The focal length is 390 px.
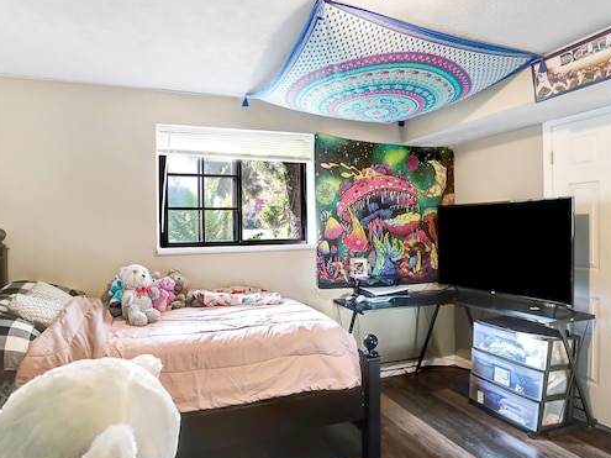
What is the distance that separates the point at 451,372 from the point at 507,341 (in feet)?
3.32

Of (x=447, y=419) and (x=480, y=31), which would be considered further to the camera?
(x=447, y=419)

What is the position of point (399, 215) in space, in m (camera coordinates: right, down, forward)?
(0.84, -0.12, 3.51)

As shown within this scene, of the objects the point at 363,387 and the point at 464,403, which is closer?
the point at 363,387

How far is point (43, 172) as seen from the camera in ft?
8.69

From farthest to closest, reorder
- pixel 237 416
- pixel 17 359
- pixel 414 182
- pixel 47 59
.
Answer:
pixel 414 182 > pixel 47 59 > pixel 237 416 > pixel 17 359

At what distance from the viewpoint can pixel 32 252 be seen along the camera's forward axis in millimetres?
2620

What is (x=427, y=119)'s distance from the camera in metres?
3.28

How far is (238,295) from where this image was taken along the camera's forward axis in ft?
9.25

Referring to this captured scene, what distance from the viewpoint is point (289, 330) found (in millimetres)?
2060

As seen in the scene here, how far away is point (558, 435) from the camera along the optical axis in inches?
92.2

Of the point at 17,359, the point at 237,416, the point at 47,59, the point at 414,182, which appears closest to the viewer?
the point at 17,359

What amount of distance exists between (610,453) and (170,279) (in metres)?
2.85

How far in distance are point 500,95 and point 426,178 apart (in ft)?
3.78

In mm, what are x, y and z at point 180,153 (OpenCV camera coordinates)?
(-935, -564, 2957)

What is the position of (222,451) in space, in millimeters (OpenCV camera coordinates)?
(-473, 1272, 2222)

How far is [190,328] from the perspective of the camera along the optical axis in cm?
213

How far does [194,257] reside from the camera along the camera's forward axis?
297 cm

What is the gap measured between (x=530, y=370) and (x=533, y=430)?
1.12 ft

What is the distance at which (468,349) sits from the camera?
3533 mm

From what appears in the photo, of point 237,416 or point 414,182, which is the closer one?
point 237,416

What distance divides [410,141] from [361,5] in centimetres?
191

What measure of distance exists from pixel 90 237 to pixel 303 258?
1.58 meters
